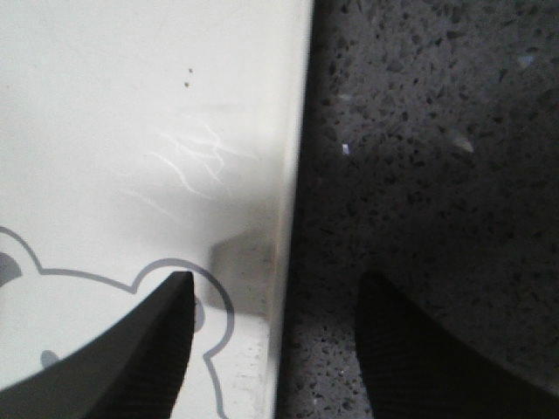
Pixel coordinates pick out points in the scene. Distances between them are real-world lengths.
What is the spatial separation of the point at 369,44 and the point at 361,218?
4.4cm

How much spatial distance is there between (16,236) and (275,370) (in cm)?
10.3

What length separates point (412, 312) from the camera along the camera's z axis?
0.306ft

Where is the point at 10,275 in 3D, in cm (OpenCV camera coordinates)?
(-10.0, 2.9, 16.1)

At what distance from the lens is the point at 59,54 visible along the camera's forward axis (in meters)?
0.13

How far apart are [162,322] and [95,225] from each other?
0.07 meters

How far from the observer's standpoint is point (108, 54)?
0.13 meters

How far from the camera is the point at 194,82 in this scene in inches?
4.86

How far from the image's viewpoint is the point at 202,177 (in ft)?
0.43

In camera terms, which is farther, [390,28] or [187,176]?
[187,176]

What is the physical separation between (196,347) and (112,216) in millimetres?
52

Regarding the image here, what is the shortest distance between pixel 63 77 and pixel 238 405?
12.1cm

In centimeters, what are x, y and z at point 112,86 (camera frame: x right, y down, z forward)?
(-5.0, -3.3, 13.1)

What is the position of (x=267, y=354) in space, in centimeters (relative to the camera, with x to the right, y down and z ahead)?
(-0.4, 5.1, 13.9)

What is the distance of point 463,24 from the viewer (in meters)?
0.10

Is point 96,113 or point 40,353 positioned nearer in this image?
point 96,113

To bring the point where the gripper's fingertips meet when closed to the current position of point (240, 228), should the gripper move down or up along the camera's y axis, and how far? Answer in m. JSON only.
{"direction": "up", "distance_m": 0.020}

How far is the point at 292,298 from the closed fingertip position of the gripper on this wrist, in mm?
8

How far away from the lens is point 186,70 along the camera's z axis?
12.3cm

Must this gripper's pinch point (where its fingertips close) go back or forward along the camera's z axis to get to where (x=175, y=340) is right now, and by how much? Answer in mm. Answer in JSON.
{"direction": "back", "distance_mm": 24}

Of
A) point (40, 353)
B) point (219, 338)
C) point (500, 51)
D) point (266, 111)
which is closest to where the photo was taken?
point (500, 51)

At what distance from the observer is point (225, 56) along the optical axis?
11.9 centimetres

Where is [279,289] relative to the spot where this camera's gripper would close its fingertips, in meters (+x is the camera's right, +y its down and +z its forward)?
(0.000, -0.002, 0.010)

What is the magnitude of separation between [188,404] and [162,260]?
0.05m

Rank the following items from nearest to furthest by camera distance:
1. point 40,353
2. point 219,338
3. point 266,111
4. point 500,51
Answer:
point 500,51, point 266,111, point 219,338, point 40,353

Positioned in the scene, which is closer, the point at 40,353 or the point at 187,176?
the point at 187,176

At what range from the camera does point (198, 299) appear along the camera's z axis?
0.14m
